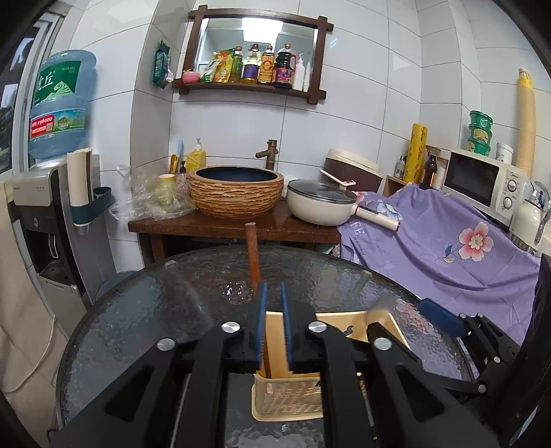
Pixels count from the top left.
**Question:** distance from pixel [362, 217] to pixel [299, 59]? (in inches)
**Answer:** 32.2 inches.

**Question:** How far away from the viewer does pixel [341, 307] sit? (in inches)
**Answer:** 16.3 inches.

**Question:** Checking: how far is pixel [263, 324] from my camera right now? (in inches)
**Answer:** 3.1 inches.

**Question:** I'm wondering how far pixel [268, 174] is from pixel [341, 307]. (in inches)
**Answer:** 26.9 inches.

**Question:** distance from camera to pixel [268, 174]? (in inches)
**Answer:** 36.5 inches.

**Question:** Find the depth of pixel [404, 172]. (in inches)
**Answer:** 42.0 inches.

